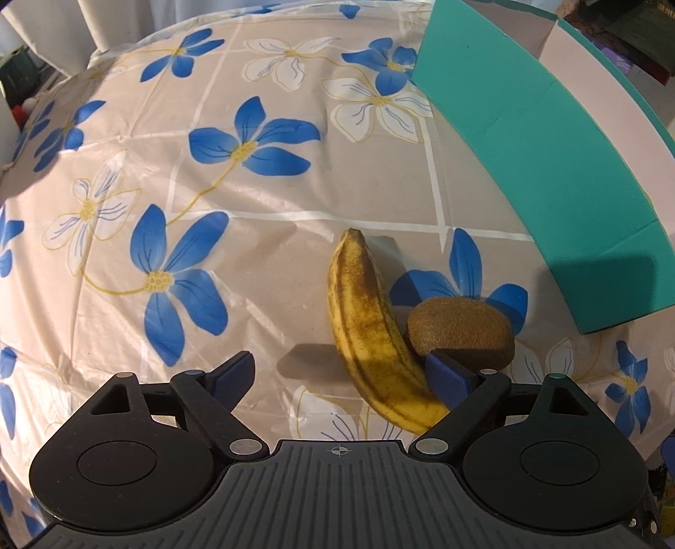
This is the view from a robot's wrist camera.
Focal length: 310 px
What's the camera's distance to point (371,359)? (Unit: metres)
0.149 metres.
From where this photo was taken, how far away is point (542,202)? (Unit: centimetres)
19.1 centimetres.
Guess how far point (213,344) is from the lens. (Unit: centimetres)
17.6 centimetres.
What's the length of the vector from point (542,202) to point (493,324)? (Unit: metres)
0.108 metres.
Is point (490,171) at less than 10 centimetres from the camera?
No.
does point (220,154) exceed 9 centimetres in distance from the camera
Yes.
